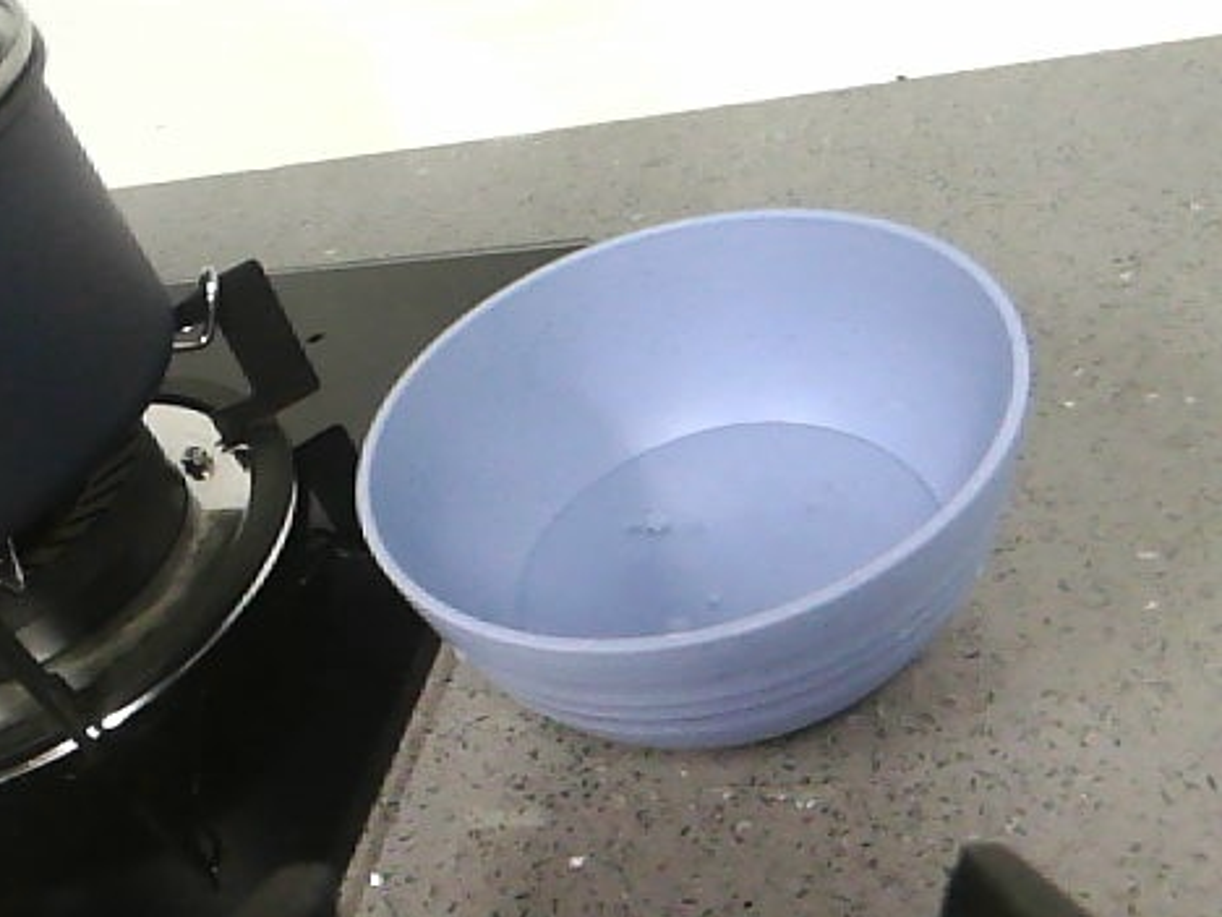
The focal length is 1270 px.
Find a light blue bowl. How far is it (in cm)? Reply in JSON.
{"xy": [688, 482], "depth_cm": 35.2}
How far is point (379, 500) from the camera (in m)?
0.287
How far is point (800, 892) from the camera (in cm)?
27.4
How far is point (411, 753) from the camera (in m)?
0.329
